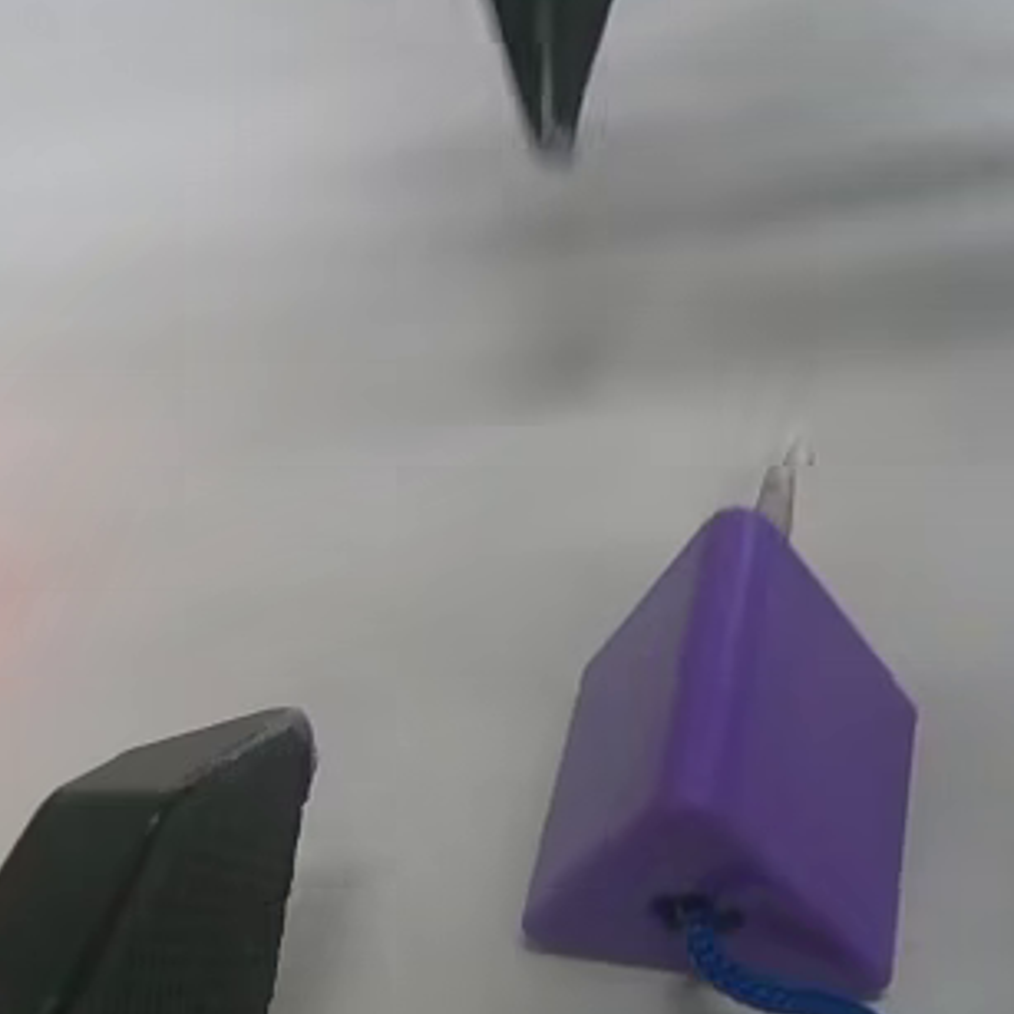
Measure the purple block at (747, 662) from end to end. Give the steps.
True size ≈ 2.9 cm
Edges: (714, 898), (767, 522)
Size in pixels = √((767 - 714)² + (898 - 522)²) = 380 px
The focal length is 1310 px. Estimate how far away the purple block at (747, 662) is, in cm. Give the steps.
Depth = focal length · true size / size in pixels = 1310 · 2.9 / 380 = 10.0 cm
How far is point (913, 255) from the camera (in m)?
0.172
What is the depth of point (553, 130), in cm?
13.5
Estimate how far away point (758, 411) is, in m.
0.155
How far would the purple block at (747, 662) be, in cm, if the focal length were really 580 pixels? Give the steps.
Depth = focal length · true size / size in pixels = 580 · 2.9 / 380 = 4.4 cm
